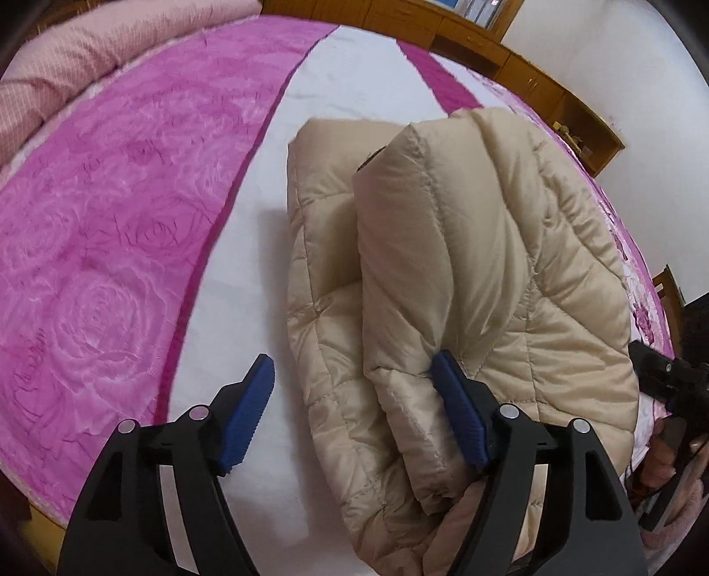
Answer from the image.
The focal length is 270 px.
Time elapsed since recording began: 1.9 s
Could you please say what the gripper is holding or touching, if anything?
Its right jaw appears to be touching the beige padded garment.
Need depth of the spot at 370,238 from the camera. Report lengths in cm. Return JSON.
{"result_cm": 11.3}
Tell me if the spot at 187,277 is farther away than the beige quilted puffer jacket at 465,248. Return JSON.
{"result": true}
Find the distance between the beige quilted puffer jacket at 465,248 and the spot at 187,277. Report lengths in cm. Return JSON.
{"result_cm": 16.2}
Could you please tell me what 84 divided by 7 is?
12
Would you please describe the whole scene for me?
A shiny beige padded garment lies folded on a bed whose cover has pink rose-patterned areas, white areas and dark pink stripes. Black gripper jaws with blue pads reach in from the bottom, and a hand and another black device are partly visible at the right edge. Wooden furniture and a pale wall can be seen in the background.
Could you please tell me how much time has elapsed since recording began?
1.9 s
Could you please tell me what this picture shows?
It shows a beige quilted padded garment lying folded on a bed with a pink and white patterned cover, seen from above a black and blue gripper.
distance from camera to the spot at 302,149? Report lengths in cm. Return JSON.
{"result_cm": 14.7}
